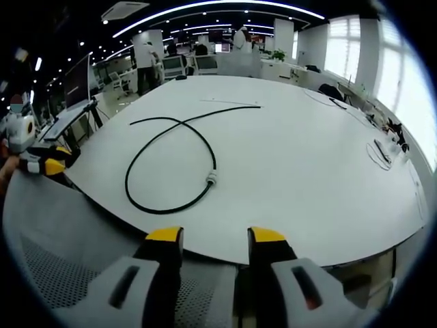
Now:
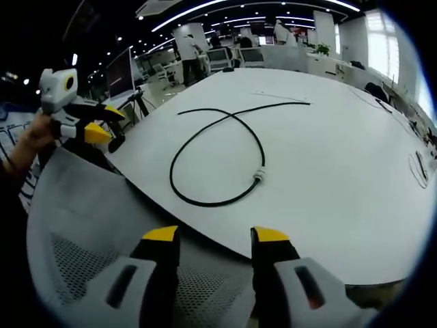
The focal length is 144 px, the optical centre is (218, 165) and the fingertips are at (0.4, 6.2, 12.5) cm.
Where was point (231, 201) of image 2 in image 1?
[186, 206]
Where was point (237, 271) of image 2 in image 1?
[205, 273]
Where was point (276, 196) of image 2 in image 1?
[231, 196]
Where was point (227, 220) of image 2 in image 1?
[185, 224]
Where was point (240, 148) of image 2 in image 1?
[192, 154]
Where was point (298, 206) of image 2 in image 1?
[254, 204]
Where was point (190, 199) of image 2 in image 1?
[147, 208]
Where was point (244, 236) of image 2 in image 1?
[205, 238]
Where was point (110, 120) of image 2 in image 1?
[67, 132]
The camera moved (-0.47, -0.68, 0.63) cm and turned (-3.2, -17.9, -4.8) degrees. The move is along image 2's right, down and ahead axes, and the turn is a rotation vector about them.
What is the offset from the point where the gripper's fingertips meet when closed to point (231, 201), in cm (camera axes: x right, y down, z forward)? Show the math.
Same point in image 1: (186, 206)
Lens distortion: small
Without the rotation = (186, 206) rotated by (3.2, 17.9, 4.8) degrees = (229, 196)
Parallax in y = 196 - 201 = -5 px, too small to triangulate
Depth by eye ≈ 25.8 cm
Right of the camera ≈ 2.3 cm
Down from the camera ≈ 6.6 cm
Offset = (right, down, depth) - fingertips = (2.3, 6.6, 25.8) - (0.4, 6.2, 12.5) = (1.9, 0.4, 13.3) cm
Between the fingers? no
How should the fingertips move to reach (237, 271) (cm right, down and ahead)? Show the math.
Same point in image 1: (205, 273)
Lens distortion: too large to triangulate
Depth by eye ≈ 17.0 cm
Right of the camera ≈ 2.8 cm
Down from the camera ≈ 15.6 cm
Offset = (right, down, depth) - fingertips = (2.8, 15.6, 17.0) - (0.4, 6.2, 12.5) = (2.4, 9.4, 4.5) cm
Between the fingers? no
